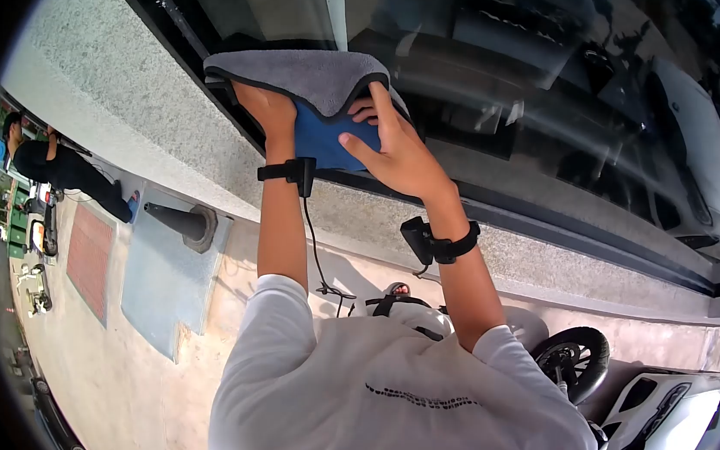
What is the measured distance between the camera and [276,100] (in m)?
0.329

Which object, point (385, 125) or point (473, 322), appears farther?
point (473, 322)

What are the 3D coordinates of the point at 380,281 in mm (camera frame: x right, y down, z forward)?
(108, 311, 1439)

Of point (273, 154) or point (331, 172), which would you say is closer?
point (273, 154)

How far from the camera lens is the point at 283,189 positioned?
1.283 ft

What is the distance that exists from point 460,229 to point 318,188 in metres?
0.391

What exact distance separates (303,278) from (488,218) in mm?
403

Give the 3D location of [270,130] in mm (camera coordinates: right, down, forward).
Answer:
(-143, -148, 382)

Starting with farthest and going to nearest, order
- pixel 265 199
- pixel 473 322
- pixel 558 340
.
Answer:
1. pixel 558 340
2. pixel 265 199
3. pixel 473 322

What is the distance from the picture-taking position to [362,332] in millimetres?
394

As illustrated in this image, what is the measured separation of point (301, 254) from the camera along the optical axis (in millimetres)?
402

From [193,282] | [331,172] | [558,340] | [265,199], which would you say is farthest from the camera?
[193,282]

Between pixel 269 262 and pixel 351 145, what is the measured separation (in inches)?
8.31

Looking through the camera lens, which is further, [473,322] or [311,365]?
[473,322]

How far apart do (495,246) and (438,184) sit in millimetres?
339

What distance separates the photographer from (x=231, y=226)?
1645 mm

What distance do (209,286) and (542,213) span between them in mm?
1825

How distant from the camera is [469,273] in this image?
12.67 inches

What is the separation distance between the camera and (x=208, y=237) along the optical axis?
5.117 ft

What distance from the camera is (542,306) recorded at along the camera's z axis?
1.245 meters

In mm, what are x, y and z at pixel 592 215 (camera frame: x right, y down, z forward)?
(617, -22, 506)

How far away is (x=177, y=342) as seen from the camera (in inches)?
59.06

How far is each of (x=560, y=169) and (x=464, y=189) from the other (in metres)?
1.144
